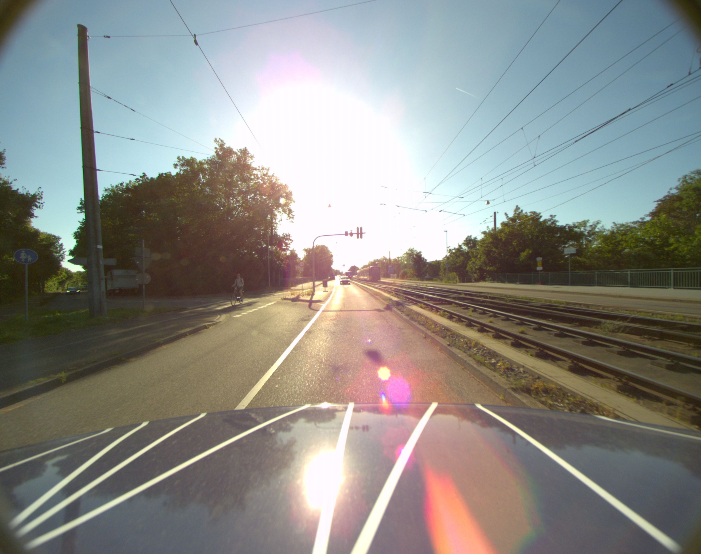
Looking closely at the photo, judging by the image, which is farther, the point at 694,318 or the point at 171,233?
the point at 171,233

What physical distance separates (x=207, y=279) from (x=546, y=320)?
3165 centimetres

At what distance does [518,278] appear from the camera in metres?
33.6

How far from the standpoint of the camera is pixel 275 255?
3937cm

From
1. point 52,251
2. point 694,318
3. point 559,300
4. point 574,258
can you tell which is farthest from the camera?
point 52,251

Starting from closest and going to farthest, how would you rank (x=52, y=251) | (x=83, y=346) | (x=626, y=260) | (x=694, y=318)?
(x=83, y=346)
(x=694, y=318)
(x=626, y=260)
(x=52, y=251)

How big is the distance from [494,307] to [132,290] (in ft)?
149

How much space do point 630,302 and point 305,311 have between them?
49.3 ft

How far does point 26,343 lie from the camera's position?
6.83m

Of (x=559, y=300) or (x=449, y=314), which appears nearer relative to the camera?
(x=449, y=314)

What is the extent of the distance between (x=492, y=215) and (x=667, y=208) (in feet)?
57.3

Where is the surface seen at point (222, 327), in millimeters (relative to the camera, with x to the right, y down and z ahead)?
(-4535, 1669, 8637)

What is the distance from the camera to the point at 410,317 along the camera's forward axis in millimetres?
8571

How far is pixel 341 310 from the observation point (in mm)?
12031

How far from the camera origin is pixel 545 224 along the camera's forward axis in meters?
30.5

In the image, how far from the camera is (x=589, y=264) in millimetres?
29828

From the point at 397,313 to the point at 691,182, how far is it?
132ft

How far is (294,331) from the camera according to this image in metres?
7.68

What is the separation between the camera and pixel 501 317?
26.5 ft

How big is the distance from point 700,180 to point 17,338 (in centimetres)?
4853

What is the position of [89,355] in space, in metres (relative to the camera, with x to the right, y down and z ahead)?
(-5.73, 1.65, 5.38)

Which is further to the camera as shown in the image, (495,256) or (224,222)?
(495,256)

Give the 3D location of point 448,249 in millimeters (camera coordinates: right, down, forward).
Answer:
(25997, -8163, 66209)
